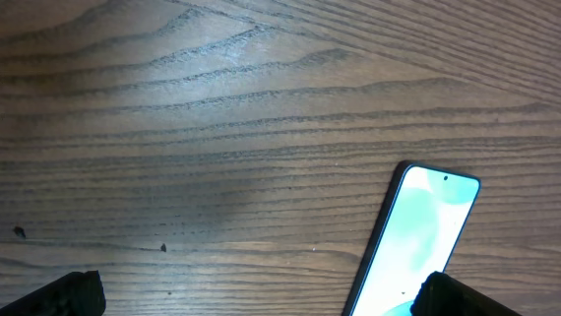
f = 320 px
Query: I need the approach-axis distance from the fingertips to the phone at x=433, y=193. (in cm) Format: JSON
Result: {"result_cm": 12.1}
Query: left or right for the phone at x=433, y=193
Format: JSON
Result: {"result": "right"}
